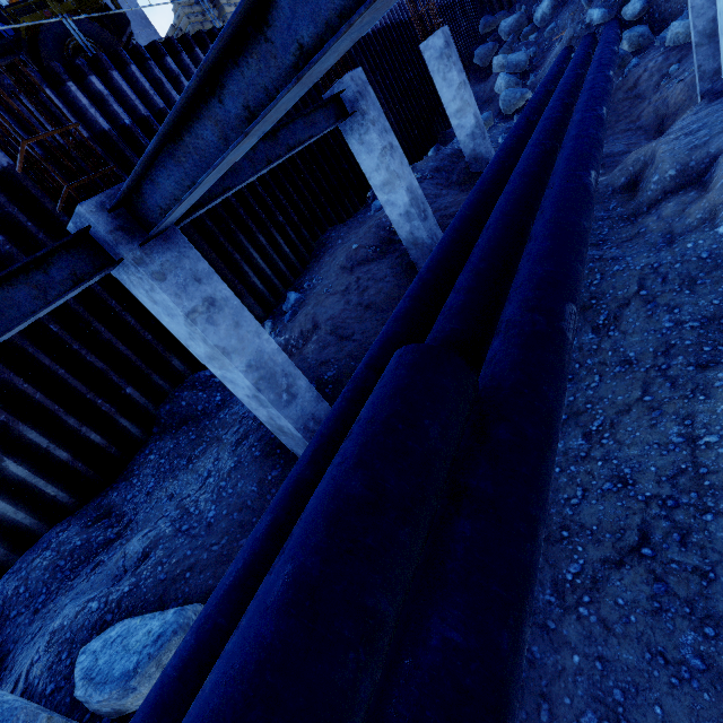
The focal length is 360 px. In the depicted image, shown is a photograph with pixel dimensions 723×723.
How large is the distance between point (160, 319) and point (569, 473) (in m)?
4.92

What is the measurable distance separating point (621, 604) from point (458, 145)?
14.2 m

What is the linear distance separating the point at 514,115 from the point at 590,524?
702 inches

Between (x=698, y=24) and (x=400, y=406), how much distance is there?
10729mm

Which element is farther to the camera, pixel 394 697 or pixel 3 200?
pixel 3 200

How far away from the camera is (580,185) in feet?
15.8

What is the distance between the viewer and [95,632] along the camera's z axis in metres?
4.28

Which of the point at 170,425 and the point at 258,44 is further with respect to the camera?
the point at 170,425

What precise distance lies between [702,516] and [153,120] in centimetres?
1119

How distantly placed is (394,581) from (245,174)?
4939mm

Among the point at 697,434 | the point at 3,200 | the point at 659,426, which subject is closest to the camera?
the point at 697,434

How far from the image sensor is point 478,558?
76.7 inches

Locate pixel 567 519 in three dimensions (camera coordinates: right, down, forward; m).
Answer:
(2.07, 1.58, 3.62)

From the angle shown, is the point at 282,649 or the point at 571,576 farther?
the point at 571,576

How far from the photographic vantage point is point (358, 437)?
2121mm

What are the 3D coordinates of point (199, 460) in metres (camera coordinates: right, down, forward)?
(-2.82, 1.72, 6.29)

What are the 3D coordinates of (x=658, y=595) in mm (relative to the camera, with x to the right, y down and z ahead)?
(2293, 1812, 2795)

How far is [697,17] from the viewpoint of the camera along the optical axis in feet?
23.4

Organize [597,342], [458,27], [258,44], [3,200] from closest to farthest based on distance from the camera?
[258,44] → [597,342] → [3,200] → [458,27]

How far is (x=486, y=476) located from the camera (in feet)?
7.42

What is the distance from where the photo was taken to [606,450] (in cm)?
406

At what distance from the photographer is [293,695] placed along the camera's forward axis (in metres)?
1.35

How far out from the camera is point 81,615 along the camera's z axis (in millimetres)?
4453
